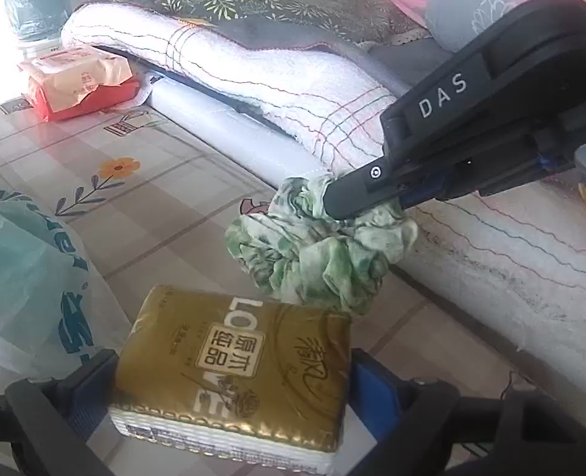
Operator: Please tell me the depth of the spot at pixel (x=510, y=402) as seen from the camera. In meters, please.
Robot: about 0.086 m
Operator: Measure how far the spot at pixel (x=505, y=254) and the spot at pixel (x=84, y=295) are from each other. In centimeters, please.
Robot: about 22.4 cm
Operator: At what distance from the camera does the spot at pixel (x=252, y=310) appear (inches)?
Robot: about 5.3 in
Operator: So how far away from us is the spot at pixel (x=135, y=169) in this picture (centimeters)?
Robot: about 35.8 cm
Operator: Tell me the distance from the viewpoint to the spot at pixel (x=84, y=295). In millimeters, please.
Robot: about 203 mm
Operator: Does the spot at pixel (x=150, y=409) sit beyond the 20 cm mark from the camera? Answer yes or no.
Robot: no
